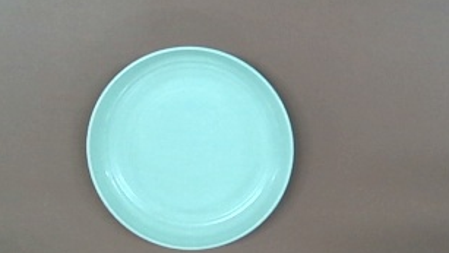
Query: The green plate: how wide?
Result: 0.198m
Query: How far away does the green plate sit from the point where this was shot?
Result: 0.561m
